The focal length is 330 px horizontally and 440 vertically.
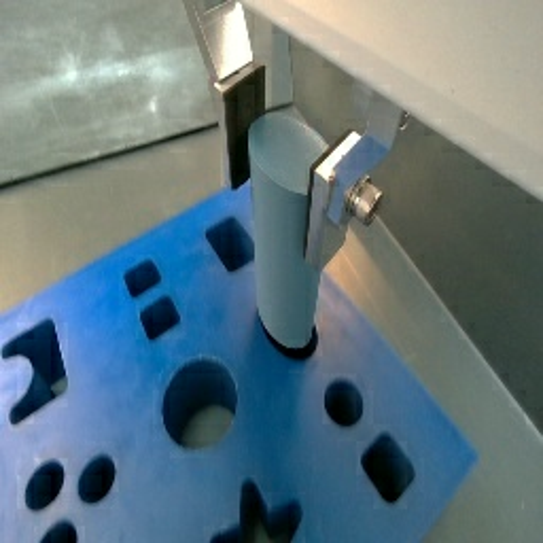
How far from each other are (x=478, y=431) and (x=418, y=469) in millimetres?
93

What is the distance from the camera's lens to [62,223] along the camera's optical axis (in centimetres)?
34.7

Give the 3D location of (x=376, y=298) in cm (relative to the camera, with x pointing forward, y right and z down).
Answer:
(29.3, 9.9, 1.8)

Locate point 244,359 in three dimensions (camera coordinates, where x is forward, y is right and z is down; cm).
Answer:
(20.6, -1.3, 4.1)

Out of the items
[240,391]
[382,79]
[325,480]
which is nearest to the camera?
[382,79]

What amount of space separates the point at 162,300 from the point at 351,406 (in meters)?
0.137

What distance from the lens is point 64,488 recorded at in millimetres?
169

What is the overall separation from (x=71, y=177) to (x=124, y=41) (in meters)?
0.143

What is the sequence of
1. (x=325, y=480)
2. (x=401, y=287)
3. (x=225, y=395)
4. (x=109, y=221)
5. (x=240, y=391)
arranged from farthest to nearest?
(x=109, y=221)
(x=401, y=287)
(x=225, y=395)
(x=240, y=391)
(x=325, y=480)

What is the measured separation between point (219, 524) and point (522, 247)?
24.1 cm

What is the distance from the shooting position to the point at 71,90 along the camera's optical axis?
39.3 centimetres

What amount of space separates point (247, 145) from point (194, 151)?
280 mm

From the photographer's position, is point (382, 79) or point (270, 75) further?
point (270, 75)

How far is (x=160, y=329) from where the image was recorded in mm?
242

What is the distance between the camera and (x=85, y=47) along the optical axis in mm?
397

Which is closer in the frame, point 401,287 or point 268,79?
point 401,287

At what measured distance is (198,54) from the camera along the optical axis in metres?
0.432

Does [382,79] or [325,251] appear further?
[325,251]

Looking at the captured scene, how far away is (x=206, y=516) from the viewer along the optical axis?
0.532 ft

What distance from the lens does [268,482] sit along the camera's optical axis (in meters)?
0.170

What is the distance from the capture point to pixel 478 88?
0.061m

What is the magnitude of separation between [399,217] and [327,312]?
0.148 m

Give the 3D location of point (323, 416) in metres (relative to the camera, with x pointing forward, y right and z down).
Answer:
(0.187, 0.033, 0.062)
